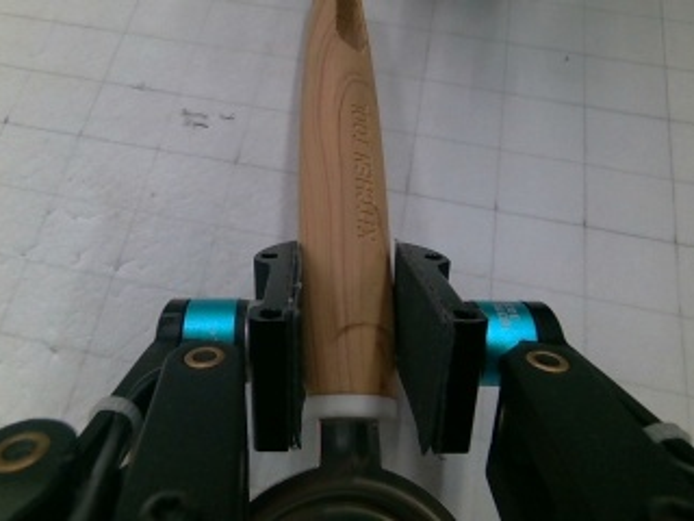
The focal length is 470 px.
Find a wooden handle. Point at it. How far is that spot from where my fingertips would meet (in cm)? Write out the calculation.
Where the fingertips would meet: pixel (341, 290), depth: about 11.4 cm
Wooden handle: pixel (348, 311), depth: about 8.9 cm
Ahead = object depth - fingertip depth = 8.9 - 11.4 = -2.5 cm
Right of the fingertips: about -0.1 cm
Down from the fingertips: about 0.2 cm
Total distance = sqrt(ahead^2 + right^2 + down^2) = sqrt((-2.5)^2 + (-0.1)^2 + 0.2^2) = 2.5 cm
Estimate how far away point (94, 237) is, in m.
0.126
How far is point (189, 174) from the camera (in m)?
0.132
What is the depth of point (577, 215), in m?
0.126
